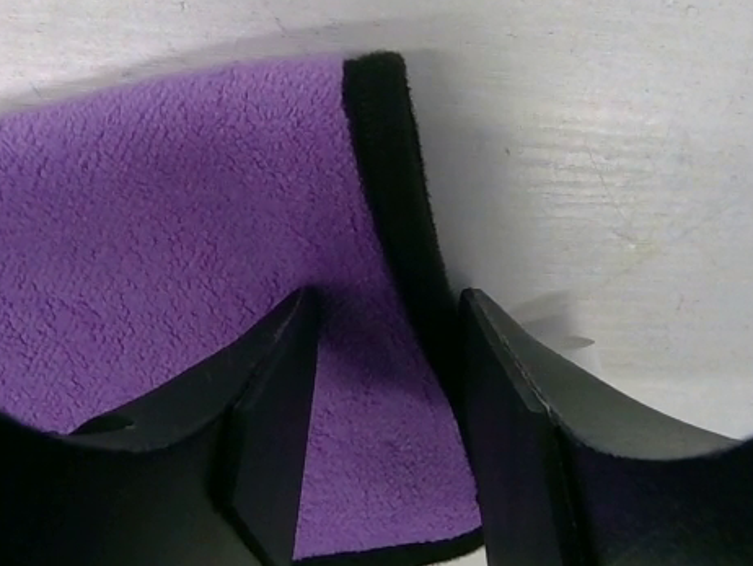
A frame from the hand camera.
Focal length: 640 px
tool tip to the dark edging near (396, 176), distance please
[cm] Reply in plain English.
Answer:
Estimated at 3.5 cm.
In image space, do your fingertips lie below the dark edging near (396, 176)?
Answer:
Yes.
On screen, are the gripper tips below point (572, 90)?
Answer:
Yes.
